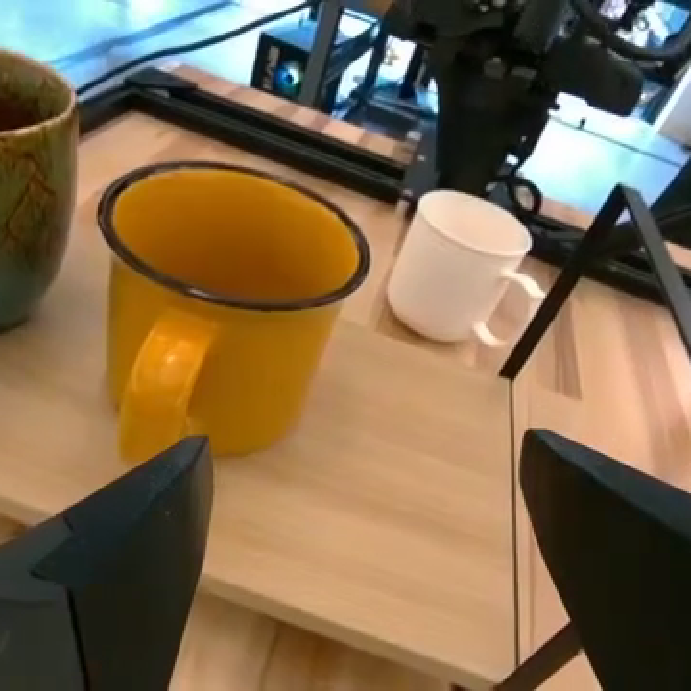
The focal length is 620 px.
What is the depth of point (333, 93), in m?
2.282
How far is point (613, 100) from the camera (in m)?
0.376
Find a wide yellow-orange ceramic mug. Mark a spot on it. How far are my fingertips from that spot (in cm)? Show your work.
Where the fingertips would meet: at (365, 461), depth ≈ 11.0 cm
Wide yellow-orange ceramic mug: at (238, 269), depth ≈ 31.5 cm
Forward = object depth - fingertip depth = 31.5 - 11.0 = 20.5 cm
Right of the fingertips ≈ -4.5 cm
Down from the fingertips ≈ -6.1 cm
Total distance = √(forward² + right² + down²) = √(20.5² + (-4.5)² + (-6.1)²) = 21.9 cm
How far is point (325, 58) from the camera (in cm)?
197.1
